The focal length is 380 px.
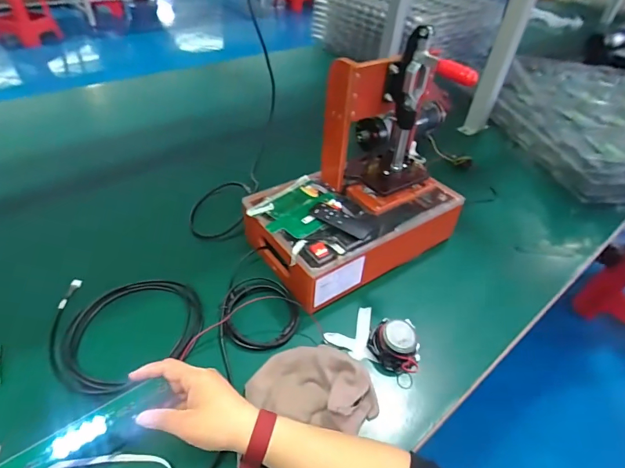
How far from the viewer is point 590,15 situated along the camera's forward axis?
197.6 cm

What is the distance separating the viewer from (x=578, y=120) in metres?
0.89

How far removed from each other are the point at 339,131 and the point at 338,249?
18.4 centimetres

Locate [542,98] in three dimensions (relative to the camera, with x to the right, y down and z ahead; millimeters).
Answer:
(623, -368, 1043)

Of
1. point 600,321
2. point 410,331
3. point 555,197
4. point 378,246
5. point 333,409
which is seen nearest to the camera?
point 333,409

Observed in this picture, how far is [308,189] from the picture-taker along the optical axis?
0.65 m

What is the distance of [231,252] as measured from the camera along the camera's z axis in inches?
25.46

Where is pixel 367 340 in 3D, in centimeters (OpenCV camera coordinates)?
(7.7, 15.0, 54.2)

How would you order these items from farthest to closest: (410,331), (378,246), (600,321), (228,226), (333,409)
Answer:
(600,321) > (228,226) > (378,246) > (410,331) > (333,409)

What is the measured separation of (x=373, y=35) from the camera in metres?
1.29

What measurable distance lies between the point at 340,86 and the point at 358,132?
32.8cm

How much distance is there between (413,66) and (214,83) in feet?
4.29

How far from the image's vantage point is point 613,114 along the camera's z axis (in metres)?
0.94

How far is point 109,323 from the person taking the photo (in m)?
0.54

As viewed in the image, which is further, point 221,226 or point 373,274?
point 221,226

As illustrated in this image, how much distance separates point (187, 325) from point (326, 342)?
0.20 metres

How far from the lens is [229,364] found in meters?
0.51

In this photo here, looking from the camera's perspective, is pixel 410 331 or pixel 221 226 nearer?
pixel 410 331

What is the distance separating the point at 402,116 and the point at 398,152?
6.0 cm

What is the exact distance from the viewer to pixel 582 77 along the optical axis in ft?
3.60

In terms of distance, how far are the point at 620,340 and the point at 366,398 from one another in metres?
1.41

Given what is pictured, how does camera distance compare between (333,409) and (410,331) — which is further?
(410,331)

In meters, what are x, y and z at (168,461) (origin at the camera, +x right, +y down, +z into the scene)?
(-0.155, 0.246, 0.414)
